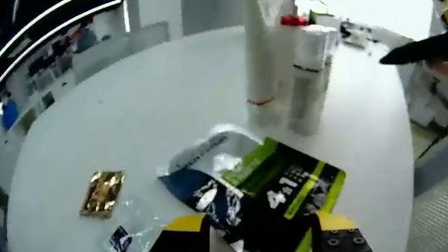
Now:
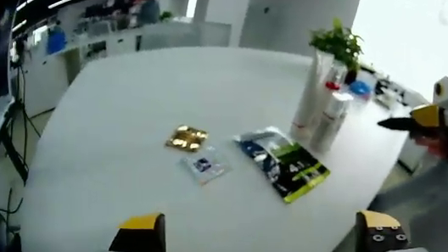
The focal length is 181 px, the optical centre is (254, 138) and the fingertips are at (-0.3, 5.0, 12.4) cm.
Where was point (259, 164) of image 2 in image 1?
[209, 213]
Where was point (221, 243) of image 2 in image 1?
out of view
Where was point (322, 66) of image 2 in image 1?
out of view
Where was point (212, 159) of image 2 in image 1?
[131, 225]
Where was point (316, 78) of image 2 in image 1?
[262, 15]
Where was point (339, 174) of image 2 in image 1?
[357, 164]
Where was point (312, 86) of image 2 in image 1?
[259, 33]
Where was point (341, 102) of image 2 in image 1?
[321, 37]
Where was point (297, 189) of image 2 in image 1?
[297, 246]
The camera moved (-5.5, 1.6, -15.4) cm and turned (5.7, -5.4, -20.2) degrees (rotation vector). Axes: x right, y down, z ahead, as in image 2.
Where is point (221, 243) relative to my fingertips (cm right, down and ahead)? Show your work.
Same point in image 1: out of view, so can't triangulate
Depth ≈ 17.8 cm
Right of the camera ≈ -3.9 cm
Down from the camera ≈ 11.9 cm
Offset = (right, down, depth) − fingertips = (-3.9, 11.9, 17.8) − (-0.3, 5.0, 12.4) = (-3.6, 6.9, 5.4) cm
Between the fingers? no
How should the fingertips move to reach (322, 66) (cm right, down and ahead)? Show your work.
Same point in image 1: out of view, so can't triangulate
Depth ≈ 28.6 cm
Right of the camera ≈ 11.9 cm
Down from the camera ≈ -12.7 cm
Offset = (right, down, depth) − fingertips = (11.9, -12.7, 28.6) − (-0.3, 5.0, 12.4) = (12.2, -17.7, 16.2) cm
Between the fingers? no
